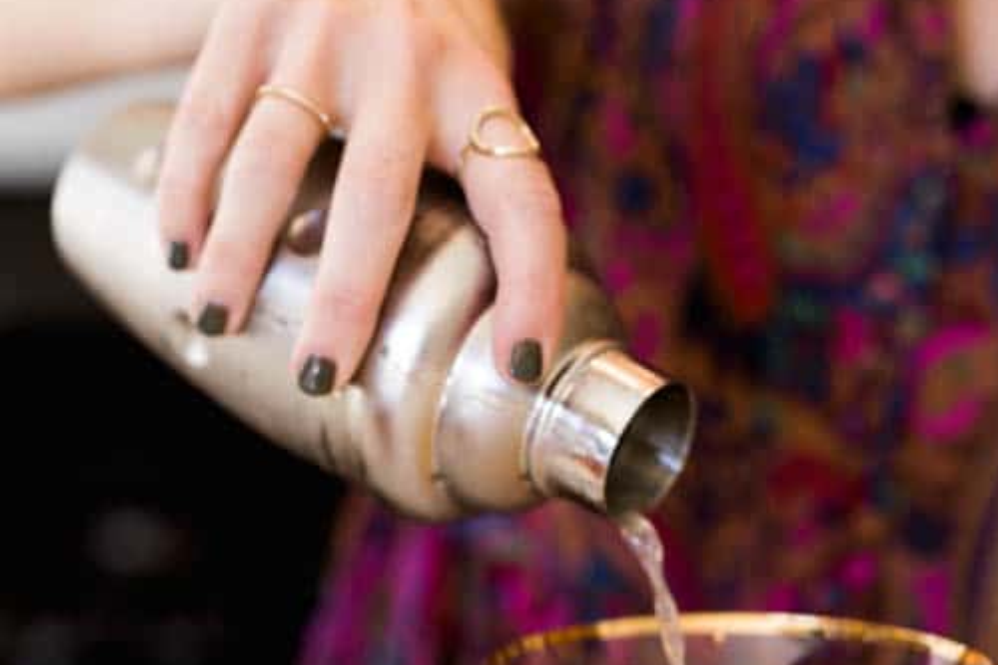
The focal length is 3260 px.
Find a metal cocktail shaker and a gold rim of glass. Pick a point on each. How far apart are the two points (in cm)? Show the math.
Metal cocktail shaker: at (408, 368), depth ≈ 71.3 cm
Gold rim of glass: at (759, 630), depth ≈ 77.2 cm
Gap across the image ≈ 9.9 cm
Depth gap = 77.2 − 71.3 = 5.9 cm
Straight-line distance = √(gap across the image² + depth gap²) = √(9.9² + 5.9²) = 11.5 cm
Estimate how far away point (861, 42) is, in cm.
97.6
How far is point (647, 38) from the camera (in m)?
0.99
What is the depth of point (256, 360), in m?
0.74
